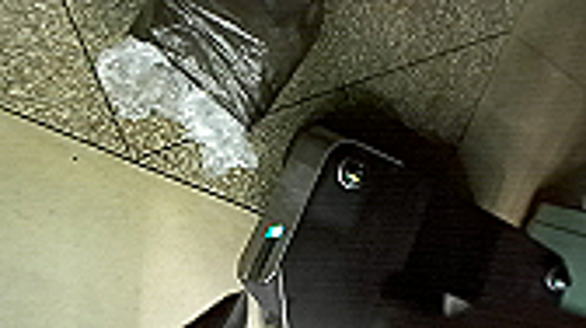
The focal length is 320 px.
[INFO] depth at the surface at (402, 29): 0.831m
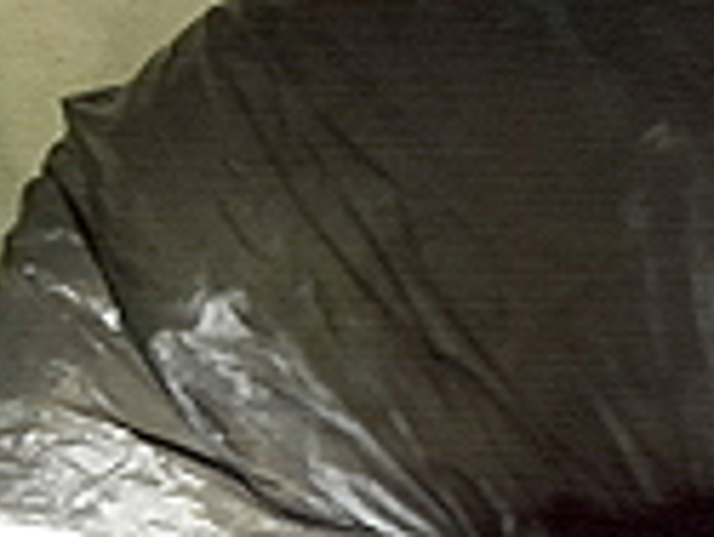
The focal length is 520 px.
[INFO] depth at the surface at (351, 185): 0.147m
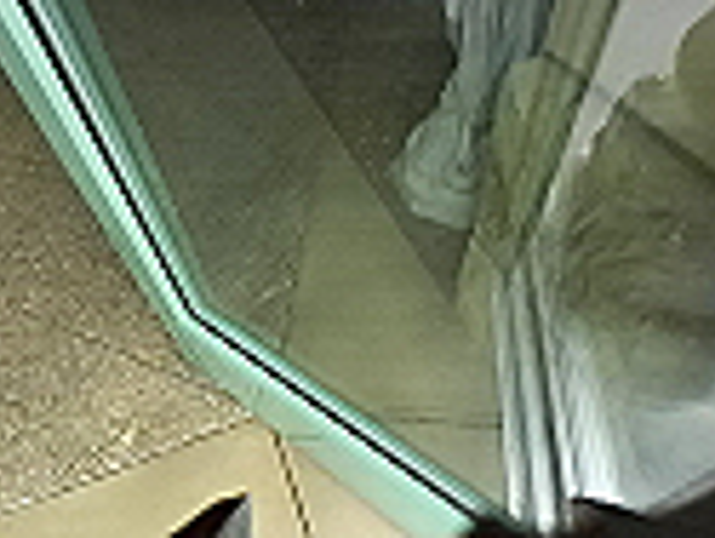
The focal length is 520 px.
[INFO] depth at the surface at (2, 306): 1.238m
